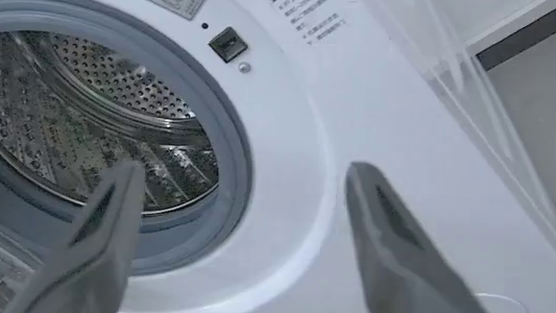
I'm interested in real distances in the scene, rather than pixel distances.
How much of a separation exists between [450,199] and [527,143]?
410 millimetres

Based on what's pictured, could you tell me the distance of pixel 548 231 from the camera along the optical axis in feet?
1.586

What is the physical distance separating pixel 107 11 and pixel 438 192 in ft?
0.994

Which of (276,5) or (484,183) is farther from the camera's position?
(484,183)

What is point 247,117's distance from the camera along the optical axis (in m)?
0.426

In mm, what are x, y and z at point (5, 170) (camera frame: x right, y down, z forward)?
(-318, 16, 573)

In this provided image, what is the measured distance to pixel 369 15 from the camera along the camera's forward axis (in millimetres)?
342

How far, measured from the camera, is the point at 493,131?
53.5 centimetres

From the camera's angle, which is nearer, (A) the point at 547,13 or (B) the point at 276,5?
(B) the point at 276,5

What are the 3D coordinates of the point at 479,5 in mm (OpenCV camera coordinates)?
(328, -248, 861)

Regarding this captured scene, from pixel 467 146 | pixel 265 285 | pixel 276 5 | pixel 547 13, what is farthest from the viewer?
pixel 547 13

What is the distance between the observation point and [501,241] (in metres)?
0.475

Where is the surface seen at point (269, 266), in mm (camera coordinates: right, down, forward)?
(-9, 115, 543)

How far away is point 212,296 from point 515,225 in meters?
0.324

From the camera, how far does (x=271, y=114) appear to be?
42.2 centimetres

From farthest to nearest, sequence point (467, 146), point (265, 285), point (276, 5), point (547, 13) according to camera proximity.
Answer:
point (547, 13), point (265, 285), point (467, 146), point (276, 5)

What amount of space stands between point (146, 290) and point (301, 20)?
1.284 ft

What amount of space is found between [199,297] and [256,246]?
11.7 cm

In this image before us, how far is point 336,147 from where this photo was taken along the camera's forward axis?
417 mm

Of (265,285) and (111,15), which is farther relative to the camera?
(265,285)

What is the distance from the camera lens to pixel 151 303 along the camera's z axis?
606 millimetres

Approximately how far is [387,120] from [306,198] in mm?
119

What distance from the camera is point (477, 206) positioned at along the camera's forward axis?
44.9 cm
